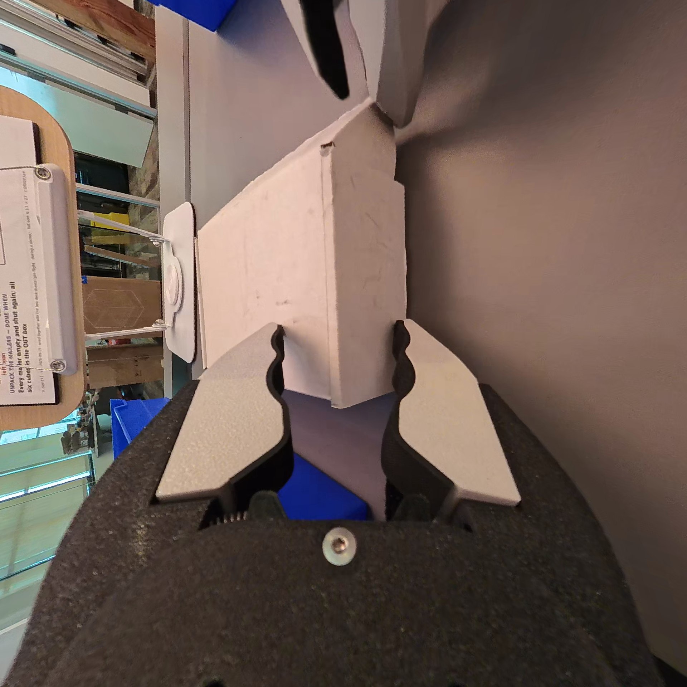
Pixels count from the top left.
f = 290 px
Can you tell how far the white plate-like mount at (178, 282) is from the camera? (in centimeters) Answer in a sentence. The z-distance from the camera to the white plate-like mount at (178, 282) is 42.6 cm.
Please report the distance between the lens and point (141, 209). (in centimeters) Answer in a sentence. From where the picture was taken, point (141, 209) is about 414.4 cm away.
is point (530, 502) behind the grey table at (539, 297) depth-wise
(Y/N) N
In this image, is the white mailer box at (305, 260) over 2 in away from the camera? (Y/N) Y
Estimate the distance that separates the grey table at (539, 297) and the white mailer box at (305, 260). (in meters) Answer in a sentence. The 3D distance between the grey table at (539, 297) and the white mailer box at (305, 260) comes to 0.095 m.
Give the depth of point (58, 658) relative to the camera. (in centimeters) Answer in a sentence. In camera coordinates, point (58, 658) has a depth of 4.1 cm.
